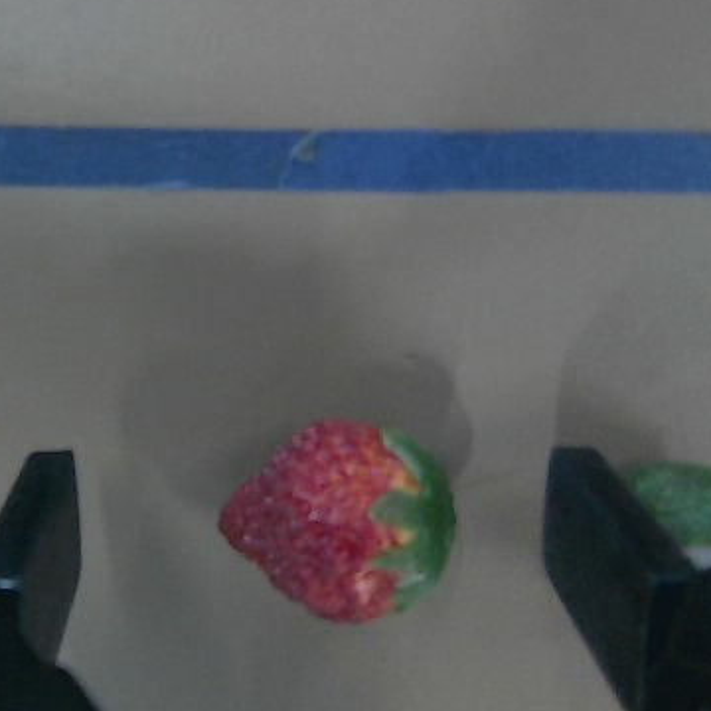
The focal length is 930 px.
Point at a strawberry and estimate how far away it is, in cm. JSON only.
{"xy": [344, 518], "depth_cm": 13.6}
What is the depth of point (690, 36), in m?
0.132
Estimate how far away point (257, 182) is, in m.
0.142
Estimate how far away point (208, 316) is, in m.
0.151
